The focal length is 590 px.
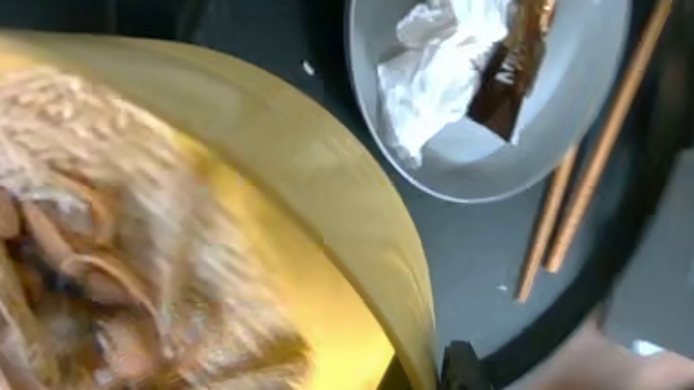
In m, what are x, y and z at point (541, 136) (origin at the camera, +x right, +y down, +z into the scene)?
(0.114, -0.034, 0.331)

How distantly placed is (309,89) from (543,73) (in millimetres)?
149

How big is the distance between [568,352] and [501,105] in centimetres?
25.5

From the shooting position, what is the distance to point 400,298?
92mm

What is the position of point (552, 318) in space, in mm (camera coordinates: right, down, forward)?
(147, 89, 407)

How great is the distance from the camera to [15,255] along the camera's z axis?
0.478ft

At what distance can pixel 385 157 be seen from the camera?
287mm

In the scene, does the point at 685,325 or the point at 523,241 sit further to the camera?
the point at 685,325

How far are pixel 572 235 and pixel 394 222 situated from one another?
30.8cm

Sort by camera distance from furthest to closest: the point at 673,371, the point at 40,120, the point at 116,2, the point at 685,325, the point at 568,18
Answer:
the point at 673,371 → the point at 685,325 → the point at 568,18 → the point at 116,2 → the point at 40,120

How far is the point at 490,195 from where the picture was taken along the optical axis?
0.312 metres

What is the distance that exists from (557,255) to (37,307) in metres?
0.317

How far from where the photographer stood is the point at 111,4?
0.687ft

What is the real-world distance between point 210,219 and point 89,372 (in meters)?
0.050

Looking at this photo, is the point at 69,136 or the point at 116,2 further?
the point at 116,2

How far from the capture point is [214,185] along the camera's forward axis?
136mm

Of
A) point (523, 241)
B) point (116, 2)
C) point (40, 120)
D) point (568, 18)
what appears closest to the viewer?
point (40, 120)

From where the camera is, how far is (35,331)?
0.148m

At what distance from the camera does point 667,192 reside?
1.347 ft

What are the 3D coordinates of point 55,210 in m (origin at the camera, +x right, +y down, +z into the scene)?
(-0.063, 0.003, 0.141)

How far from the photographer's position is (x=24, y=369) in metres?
0.147
